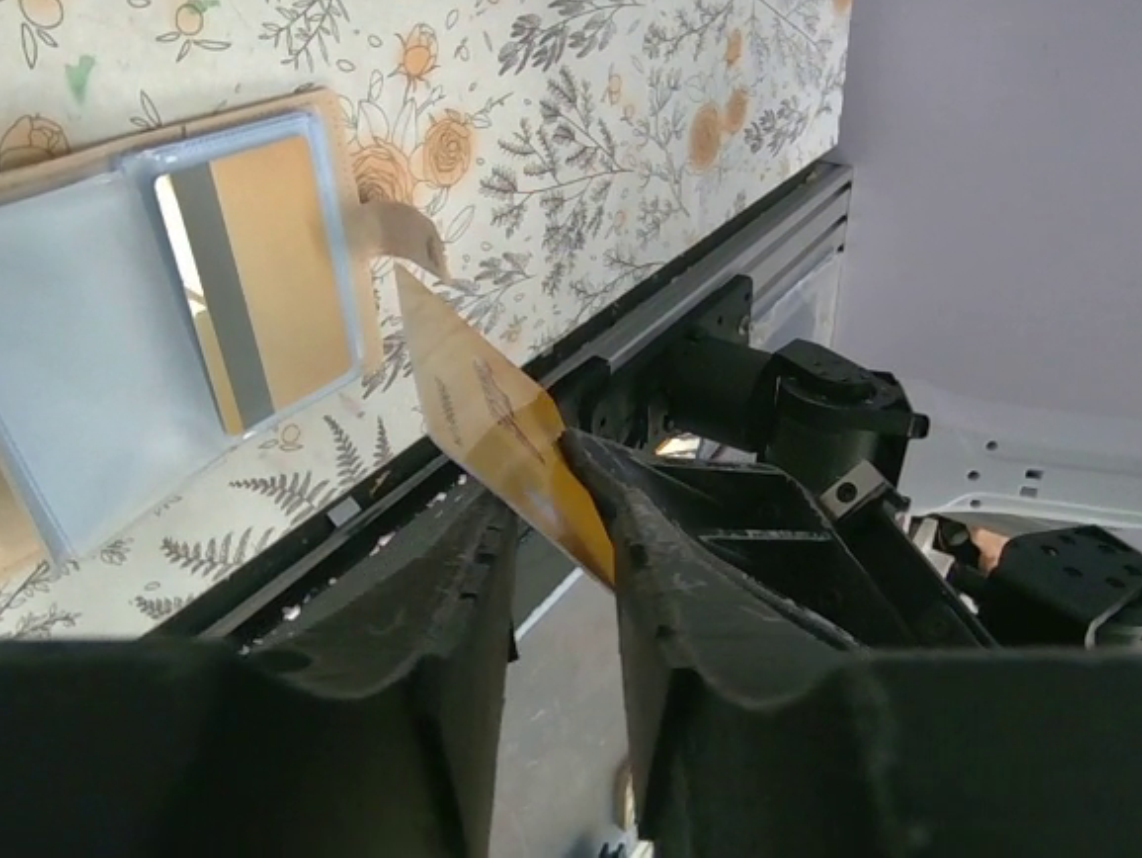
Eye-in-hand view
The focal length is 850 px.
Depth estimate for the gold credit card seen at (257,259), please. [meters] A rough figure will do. ~0.26 m
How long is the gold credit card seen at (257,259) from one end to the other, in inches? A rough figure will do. ~3 in
